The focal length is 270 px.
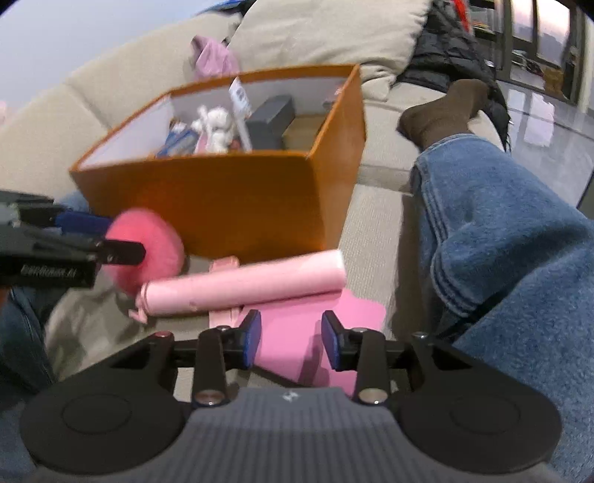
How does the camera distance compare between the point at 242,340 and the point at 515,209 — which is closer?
the point at 242,340

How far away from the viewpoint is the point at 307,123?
1.024 feet

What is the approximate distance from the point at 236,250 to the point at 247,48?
0.519 m

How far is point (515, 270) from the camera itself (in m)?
0.095

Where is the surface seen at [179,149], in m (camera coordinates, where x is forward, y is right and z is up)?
(0.297, -0.137, 0.120)

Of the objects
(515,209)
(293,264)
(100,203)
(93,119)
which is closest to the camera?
(515,209)

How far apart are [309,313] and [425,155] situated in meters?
0.188

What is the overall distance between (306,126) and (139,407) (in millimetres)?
320

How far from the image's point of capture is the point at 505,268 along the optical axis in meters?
0.100

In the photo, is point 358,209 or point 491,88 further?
point 491,88

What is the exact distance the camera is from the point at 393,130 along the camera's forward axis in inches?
14.46

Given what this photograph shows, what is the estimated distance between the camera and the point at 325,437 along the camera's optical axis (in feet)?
0.137

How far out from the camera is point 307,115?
323 mm

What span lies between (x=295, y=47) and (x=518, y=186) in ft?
1.633

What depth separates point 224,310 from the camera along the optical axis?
200 millimetres

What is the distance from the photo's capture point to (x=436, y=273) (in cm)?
13.6

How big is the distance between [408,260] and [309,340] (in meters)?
0.115

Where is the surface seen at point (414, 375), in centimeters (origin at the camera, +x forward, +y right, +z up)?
(6.7, 3.4, -3.6)

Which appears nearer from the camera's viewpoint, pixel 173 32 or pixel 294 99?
pixel 294 99

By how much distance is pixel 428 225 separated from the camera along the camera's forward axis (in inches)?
7.26

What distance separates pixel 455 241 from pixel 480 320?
0.171ft

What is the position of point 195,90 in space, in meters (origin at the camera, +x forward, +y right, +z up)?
(0.336, -0.142, 0.230)

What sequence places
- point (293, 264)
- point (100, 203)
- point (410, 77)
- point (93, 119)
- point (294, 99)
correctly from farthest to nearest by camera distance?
1. point (410, 77)
2. point (93, 119)
3. point (294, 99)
4. point (100, 203)
5. point (293, 264)
